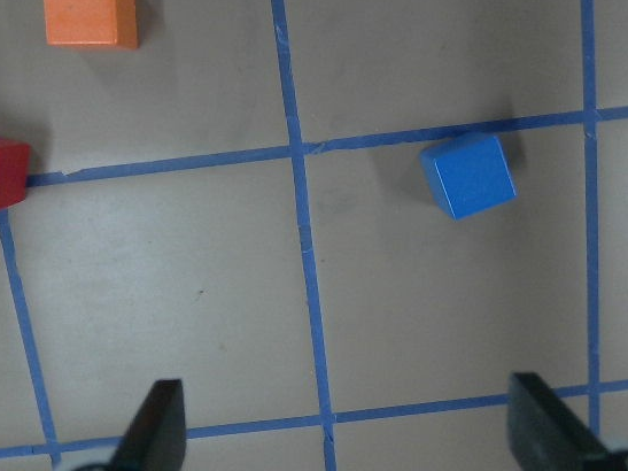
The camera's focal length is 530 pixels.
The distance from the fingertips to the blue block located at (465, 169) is 0.258 metres.
